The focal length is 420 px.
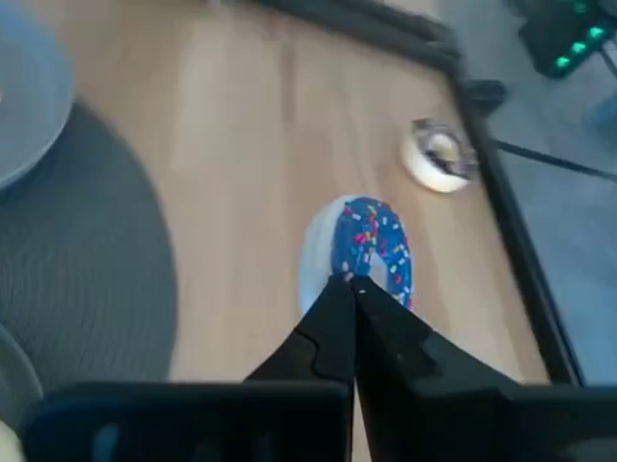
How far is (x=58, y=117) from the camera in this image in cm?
26.7

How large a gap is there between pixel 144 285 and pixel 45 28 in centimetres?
20.3

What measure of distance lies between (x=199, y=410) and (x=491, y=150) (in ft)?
1.690

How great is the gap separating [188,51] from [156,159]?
0.426 ft

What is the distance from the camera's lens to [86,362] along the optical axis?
22.3cm

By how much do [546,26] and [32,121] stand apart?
385.2cm

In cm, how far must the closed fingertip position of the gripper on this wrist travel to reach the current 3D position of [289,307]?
18.9

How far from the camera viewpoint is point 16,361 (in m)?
0.196

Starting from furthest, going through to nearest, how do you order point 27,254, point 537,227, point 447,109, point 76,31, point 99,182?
point 537,227
point 447,109
point 76,31
point 99,182
point 27,254

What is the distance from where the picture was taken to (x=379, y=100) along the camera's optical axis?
464 millimetres

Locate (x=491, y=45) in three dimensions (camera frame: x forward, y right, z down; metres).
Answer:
(3.095, 1.366, -1.388)

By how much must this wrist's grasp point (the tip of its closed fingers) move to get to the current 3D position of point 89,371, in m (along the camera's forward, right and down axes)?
(0.112, -0.128, 0.058)

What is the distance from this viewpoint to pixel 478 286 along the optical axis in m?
0.385

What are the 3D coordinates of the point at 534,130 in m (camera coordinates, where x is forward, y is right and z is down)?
(2.723, 1.478, -0.662)

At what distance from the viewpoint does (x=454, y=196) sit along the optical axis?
436 millimetres

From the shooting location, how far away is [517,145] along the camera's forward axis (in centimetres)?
252.2

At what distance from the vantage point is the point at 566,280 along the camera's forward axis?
2.035m

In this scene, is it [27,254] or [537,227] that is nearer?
[27,254]

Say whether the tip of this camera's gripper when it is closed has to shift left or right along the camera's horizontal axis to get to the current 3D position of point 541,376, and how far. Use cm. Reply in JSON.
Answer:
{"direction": "right", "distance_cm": 19.5}

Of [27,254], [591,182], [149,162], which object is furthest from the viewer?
[591,182]

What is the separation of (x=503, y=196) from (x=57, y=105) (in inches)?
16.55

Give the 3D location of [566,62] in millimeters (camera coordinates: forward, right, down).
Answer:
(3173, 1972, -1295)

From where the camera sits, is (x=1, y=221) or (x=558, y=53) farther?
(x=558, y=53)

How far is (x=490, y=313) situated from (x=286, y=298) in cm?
19.8

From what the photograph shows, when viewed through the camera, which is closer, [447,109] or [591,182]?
[447,109]

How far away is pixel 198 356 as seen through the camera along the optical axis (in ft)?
0.825

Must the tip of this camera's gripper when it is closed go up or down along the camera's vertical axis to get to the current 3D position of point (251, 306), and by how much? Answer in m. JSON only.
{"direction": "down", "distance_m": 0.032}
